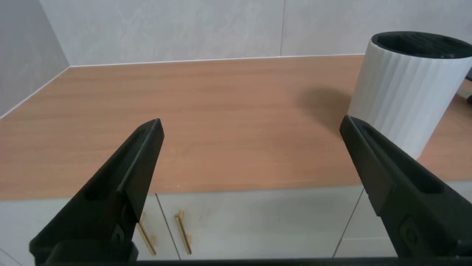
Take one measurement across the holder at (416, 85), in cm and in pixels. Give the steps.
True size ≈ 15.4 cm
Edges: (365, 56), (448, 104)
Size in pixels = √((448 - 365)² + (104 - 56)²) = 96 px
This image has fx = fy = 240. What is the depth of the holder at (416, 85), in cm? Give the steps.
Depth = focal length × true size / size in pixels = 240 × 15.4 / 96 = 38.5 cm
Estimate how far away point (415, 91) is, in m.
0.369
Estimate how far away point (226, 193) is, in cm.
44.1
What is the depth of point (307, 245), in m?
0.624
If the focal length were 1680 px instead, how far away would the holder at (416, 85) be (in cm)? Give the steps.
Depth = focal length × true size / size in pixels = 1680 × 15.4 / 96 = 269.5 cm
